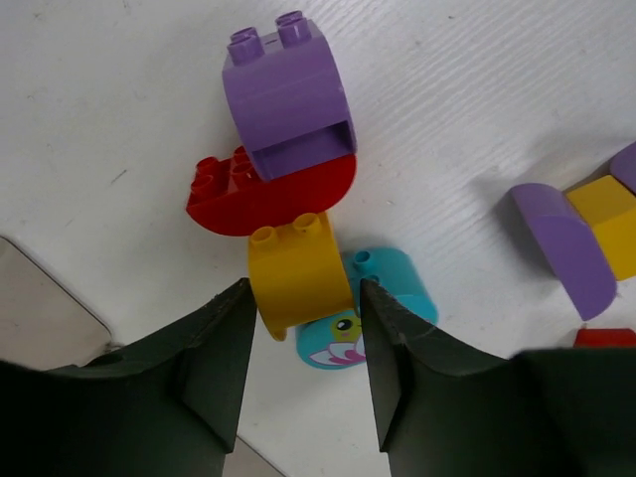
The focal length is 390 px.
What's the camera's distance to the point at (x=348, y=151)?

12.4 centimeters

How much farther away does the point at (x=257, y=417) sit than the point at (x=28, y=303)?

3.8 centimeters

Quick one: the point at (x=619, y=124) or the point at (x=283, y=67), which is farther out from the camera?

the point at (x=619, y=124)

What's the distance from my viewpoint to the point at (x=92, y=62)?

15.3 centimeters

